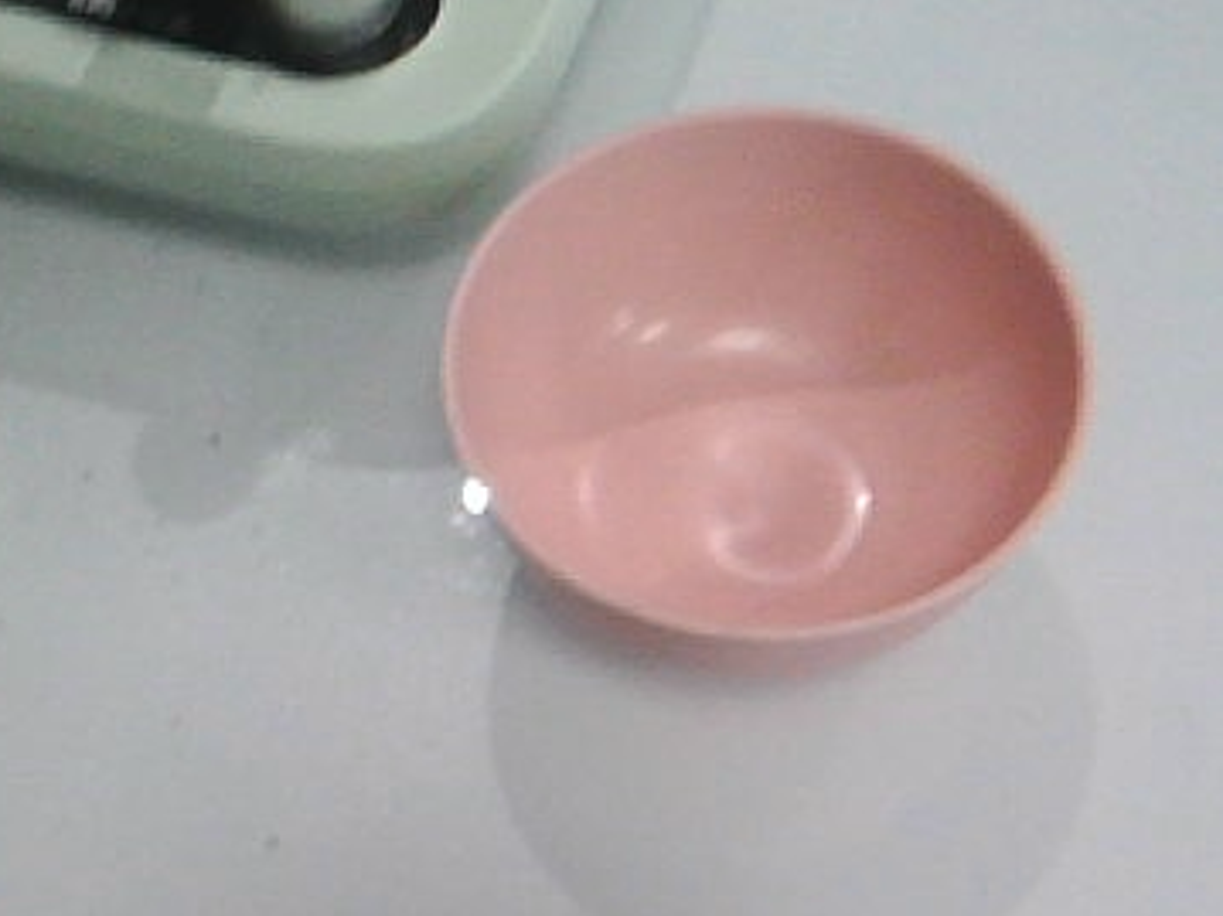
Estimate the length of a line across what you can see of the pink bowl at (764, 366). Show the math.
Real size ≈ 13.5 cm
Edges: (447, 376), (1081, 376)
Apparent size = 1081 − 447 = 634 px
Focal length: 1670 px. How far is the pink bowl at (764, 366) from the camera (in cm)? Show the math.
Distance from the camera = focal length × real size / apparent size = 1670 × 13.5 / 634 = 35.6 cm
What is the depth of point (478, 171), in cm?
39.5
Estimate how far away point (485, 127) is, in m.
0.385
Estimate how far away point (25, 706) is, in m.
0.376
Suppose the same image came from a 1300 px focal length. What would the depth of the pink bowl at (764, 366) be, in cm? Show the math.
Distance from the camera = focal length × real size / apparent size = 1300 × 13.5 / 634 = 27.7 cm
